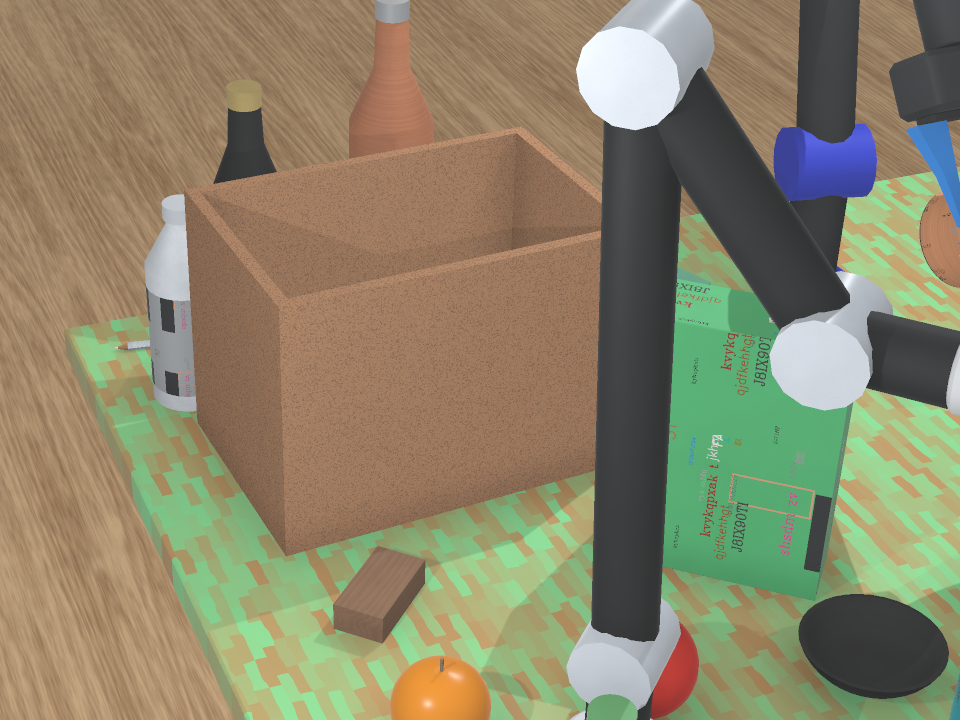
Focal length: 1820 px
| depth reading for the block near 379,594 | 132 centimetres |
| the bowl near 873,645 distance from the block near 379,594 | 36 centimetres |
| camera-nearest of the spot at 81,570 and the bowl near 873,645 | The bowl near 873,645 |
| camera depth of the spot at 223,554 | 139 centimetres |
| measured depth of the spot at 812,463 | 131 centimetres |
| the spot at 140,421 depth estimate | 154 centimetres |
| the spot at 876,66 camera distance | 463 centimetres |
| distance camera to the spot at 884,690 | 125 centimetres |
